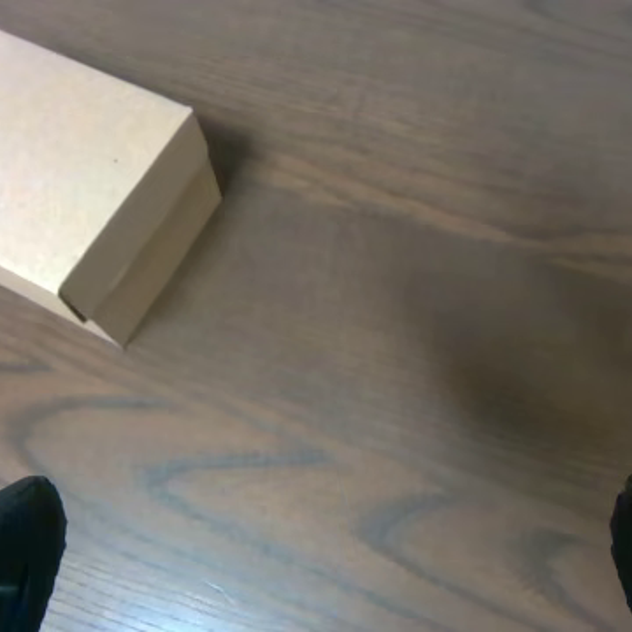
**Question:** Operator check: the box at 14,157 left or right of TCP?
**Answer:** Easy: left.

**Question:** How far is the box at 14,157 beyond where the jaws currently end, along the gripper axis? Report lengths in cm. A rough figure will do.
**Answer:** About 25 centimetres, forward only.

